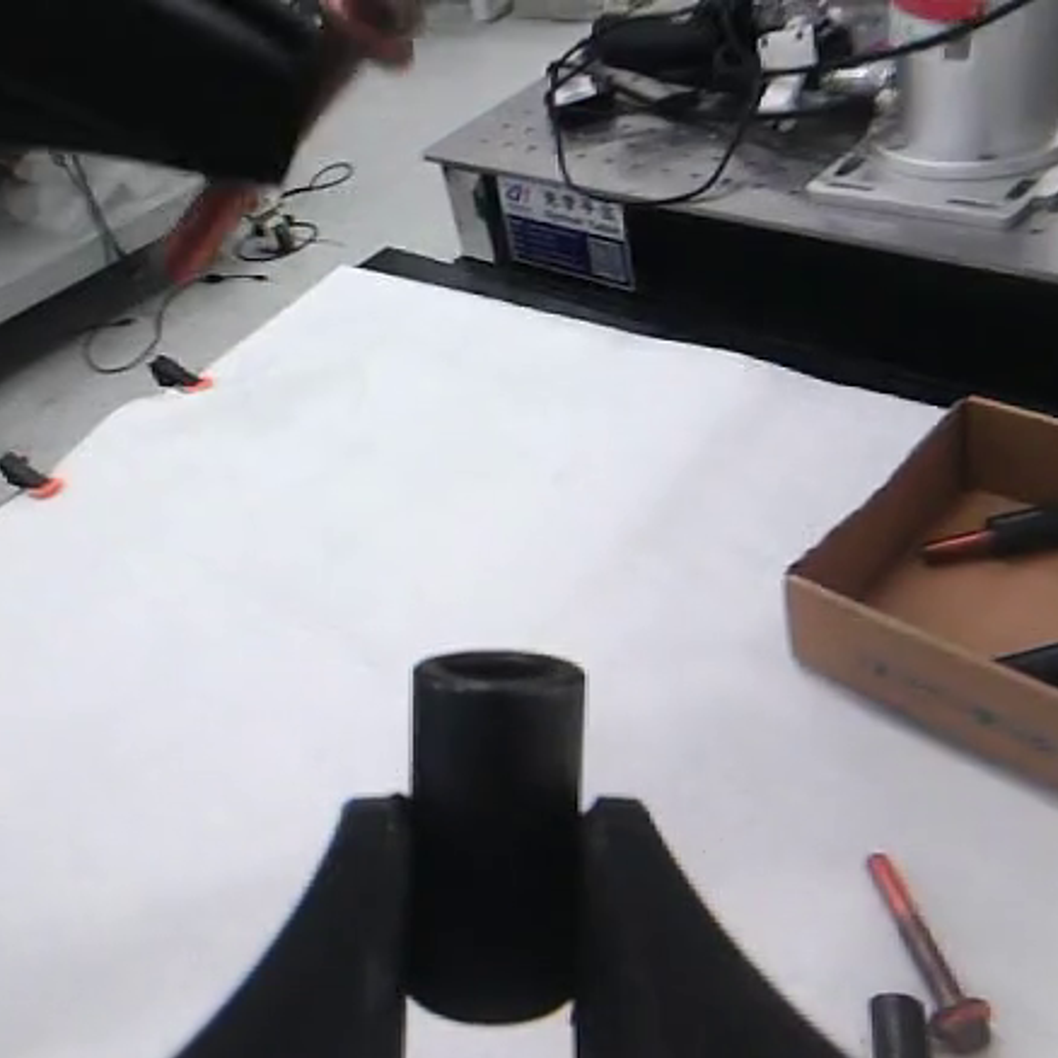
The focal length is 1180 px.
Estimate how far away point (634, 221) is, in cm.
74.3
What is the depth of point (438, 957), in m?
0.11
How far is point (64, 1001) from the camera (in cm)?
46.1
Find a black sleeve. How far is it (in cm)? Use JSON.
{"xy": [496, 725], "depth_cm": 10.8}
